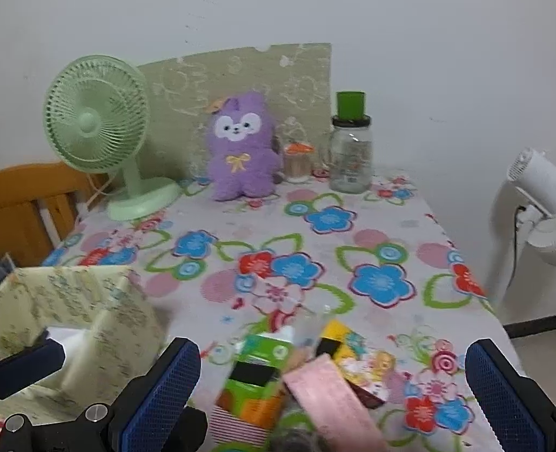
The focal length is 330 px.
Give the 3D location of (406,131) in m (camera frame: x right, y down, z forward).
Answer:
(0.278, -0.215, 0.682)

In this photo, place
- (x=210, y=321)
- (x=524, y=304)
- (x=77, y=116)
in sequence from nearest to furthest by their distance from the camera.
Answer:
(x=210, y=321) < (x=77, y=116) < (x=524, y=304)

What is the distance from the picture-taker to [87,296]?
31.3 cm

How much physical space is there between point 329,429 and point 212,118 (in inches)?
23.18

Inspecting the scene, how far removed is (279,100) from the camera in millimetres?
675

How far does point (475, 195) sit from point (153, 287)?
0.757m

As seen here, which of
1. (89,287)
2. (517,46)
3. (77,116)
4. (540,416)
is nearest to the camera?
(540,416)

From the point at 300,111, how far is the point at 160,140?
1.070ft

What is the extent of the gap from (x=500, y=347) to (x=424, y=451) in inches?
5.76

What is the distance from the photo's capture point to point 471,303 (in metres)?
0.331

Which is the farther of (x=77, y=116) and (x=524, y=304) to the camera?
(x=524, y=304)

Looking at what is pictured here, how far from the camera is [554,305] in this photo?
0.931 meters

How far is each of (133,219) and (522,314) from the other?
50.64 inches

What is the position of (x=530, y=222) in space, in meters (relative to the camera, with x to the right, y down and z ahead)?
(0.562, -0.017, 0.591)

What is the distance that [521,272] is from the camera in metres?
0.869

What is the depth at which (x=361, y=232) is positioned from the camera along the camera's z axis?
0.489 meters

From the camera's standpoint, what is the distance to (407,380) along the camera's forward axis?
0.261m

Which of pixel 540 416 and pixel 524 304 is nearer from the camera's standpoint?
pixel 540 416

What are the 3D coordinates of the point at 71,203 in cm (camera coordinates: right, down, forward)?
(-57.5, -7.0, 79.3)

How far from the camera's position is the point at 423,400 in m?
0.239

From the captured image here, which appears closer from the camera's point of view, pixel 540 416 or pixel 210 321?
pixel 540 416

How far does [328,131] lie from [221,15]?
349mm

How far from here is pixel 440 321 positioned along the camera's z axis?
0.316 meters
